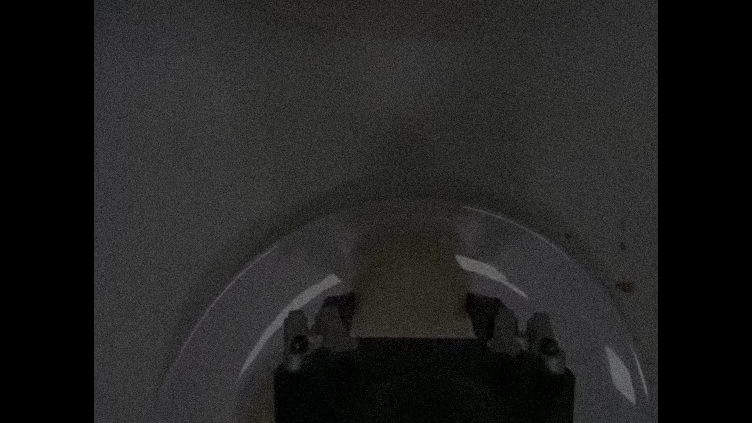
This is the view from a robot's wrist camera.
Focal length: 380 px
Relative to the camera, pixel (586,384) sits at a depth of 9.5 in.
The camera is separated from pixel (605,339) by 9.3 in.
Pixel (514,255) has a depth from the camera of 9.3 in.
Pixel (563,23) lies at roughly 10.6 in from the camera.
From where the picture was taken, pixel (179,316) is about 9.7 in away.
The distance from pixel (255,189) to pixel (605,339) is 9.8 in.
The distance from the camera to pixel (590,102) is 10.5 in.
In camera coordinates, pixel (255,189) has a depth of 9.9 in.
